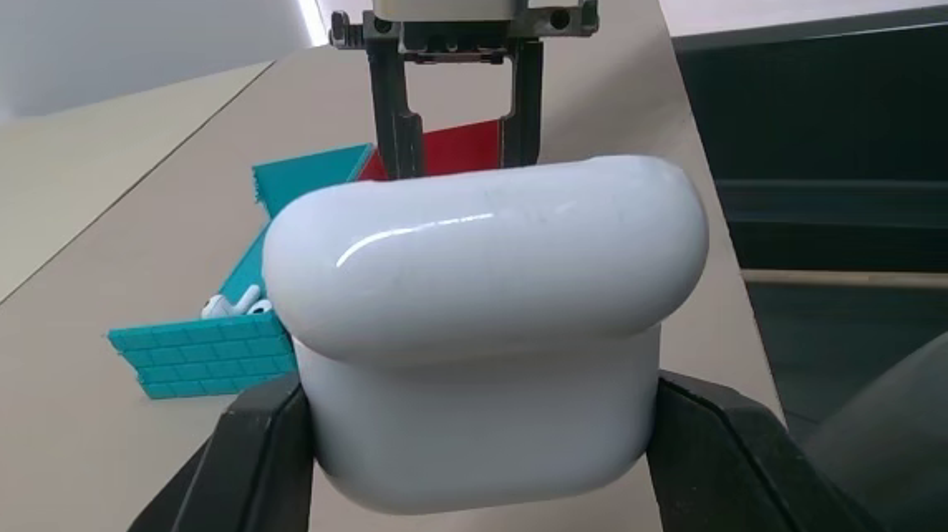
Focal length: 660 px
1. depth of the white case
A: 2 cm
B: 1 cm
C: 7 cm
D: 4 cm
C
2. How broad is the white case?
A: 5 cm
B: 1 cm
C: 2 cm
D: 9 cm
A
